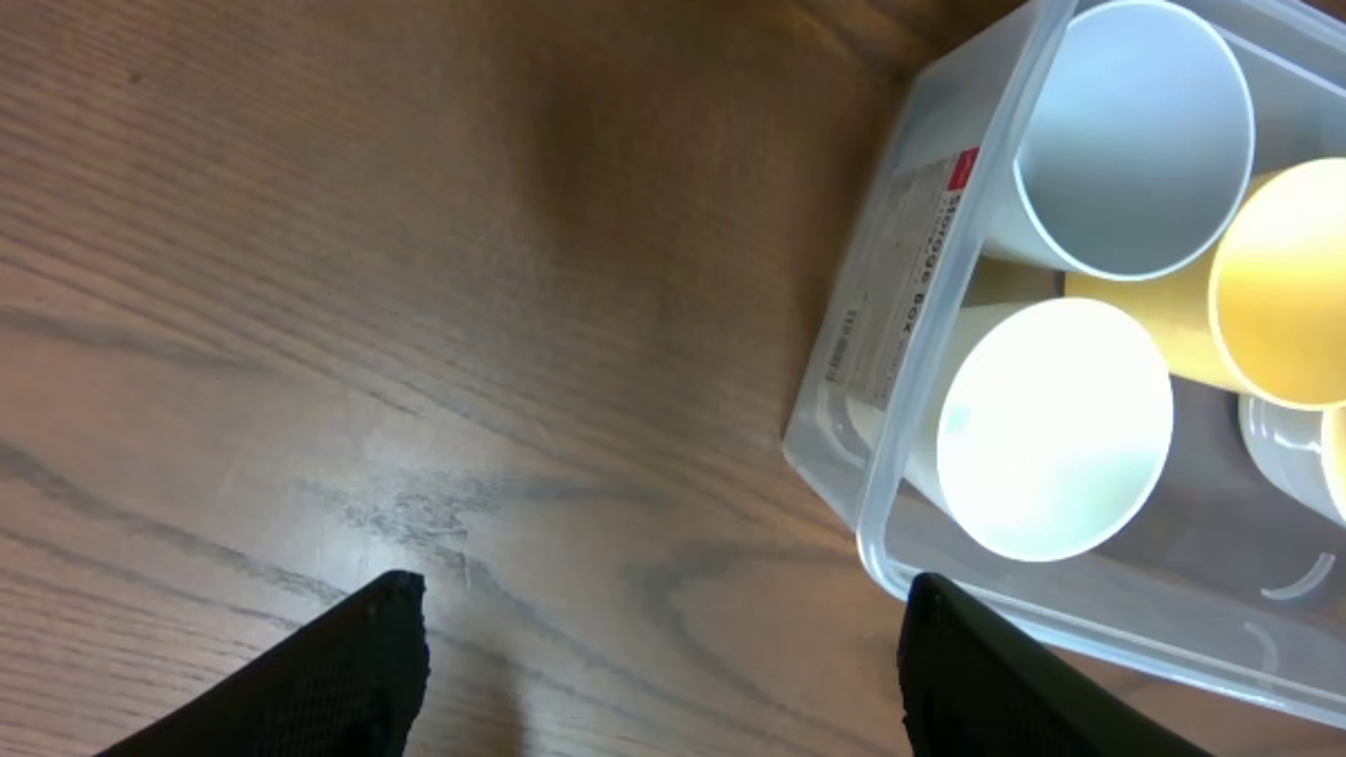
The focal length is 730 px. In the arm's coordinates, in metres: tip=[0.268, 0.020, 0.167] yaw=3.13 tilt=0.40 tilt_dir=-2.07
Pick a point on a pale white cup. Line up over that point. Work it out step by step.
Pale white cup: at (1043, 434)
Going straight down, the gripper lands at: (555, 399)
Offset right in the picture ≈ 0.137 m
Offset up in the picture ≈ 0.000 m
Picture right, in the arm's axes = (cos(yaw), sin(yaw)) = (cos(3.13), sin(3.13)) = (-1.000, 0.012)
Picture up, in the arm's axes = (-sin(yaw), cos(yaw)) = (-0.012, -1.000)
Move = offset right · picture right + offset up · picture up = 0.137 · (-1.000, 0.012) + 0.000 · (-0.012, -1.000) = (-0.137, 0.002) m
Goal = tip + move = (0.268, 0.020) + (-0.137, 0.002) = (0.131, 0.022) m
Length of the move = √((-0.137)² + 0.002²) = 0.137 m
Lined up to begin with (within 0.02 m)? 0.137 ≥ 0.02, so no
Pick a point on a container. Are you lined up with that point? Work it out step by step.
Container: at (1214, 600)
Going straight down, the gripper lands at: (555, 399)
Offset right in the picture ≈ 0.299 m
Offset up in the picture ≈ -0.101 m
Picture right, in the arm's axes = (cos(yaw), sin(yaw)) = (cos(3.13), sin(3.13)) = (-1.000, 0.012)
Picture up, in the arm's axes = (-sin(yaw), cos(yaw)) = (-0.012, -1.000)
Move = offset right · picture right + offset up · picture up = 0.299 · (-1.000, 0.012) + (-0.101) · (-0.012, -1.000) = (-0.298, 0.105) m
Goal = tip + move = (0.268, 0.020) + (-0.298, 0.105) = (-0.030, 0.125) m
Length of the move = √((-0.298)² + 0.105²) = 0.316 m
Lined up (within 0.02 m)? 0.316 ≥ 0.02, so no
